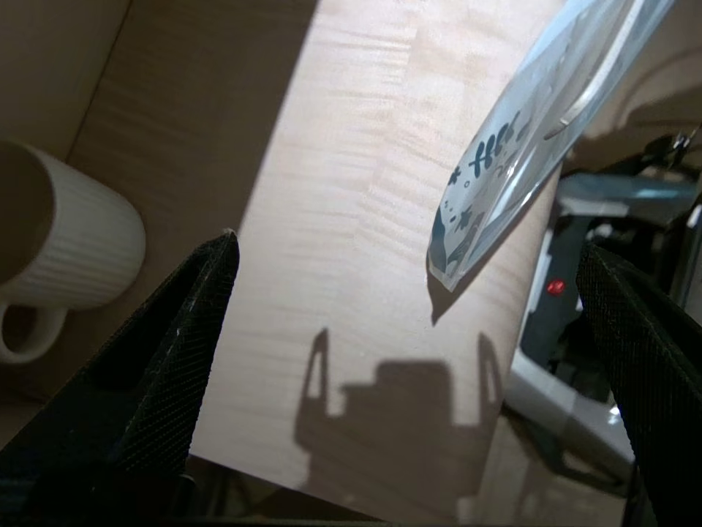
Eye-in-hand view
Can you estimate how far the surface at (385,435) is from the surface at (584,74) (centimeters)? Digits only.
24.1
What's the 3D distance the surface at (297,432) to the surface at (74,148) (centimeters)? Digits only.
27.6
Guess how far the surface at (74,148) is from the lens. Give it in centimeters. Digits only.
37.7
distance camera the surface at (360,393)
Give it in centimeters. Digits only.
32.3
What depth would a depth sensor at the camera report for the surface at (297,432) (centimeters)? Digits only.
32.2
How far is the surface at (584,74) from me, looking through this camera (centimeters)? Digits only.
20.0
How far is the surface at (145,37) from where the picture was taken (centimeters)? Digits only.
38.8
